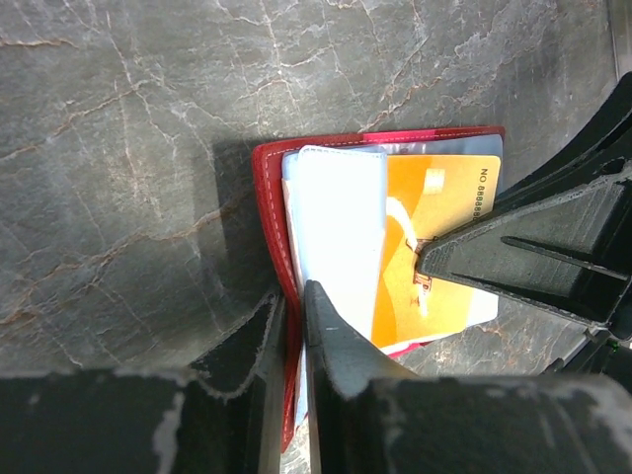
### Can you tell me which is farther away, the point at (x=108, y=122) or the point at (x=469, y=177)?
the point at (x=469, y=177)

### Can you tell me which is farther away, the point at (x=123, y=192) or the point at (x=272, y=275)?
the point at (x=272, y=275)

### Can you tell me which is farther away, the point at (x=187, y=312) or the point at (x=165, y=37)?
the point at (x=187, y=312)

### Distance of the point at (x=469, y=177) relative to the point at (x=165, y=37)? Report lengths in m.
0.124 meters

